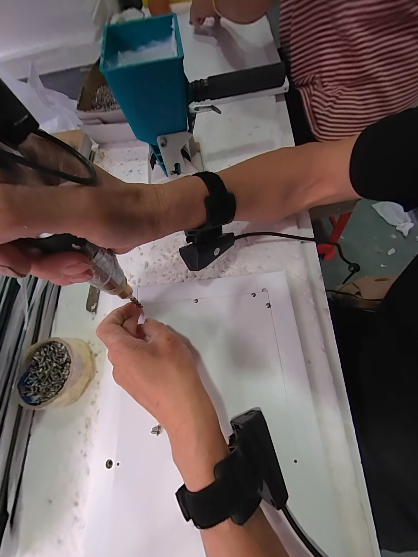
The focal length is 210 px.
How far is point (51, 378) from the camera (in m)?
0.261
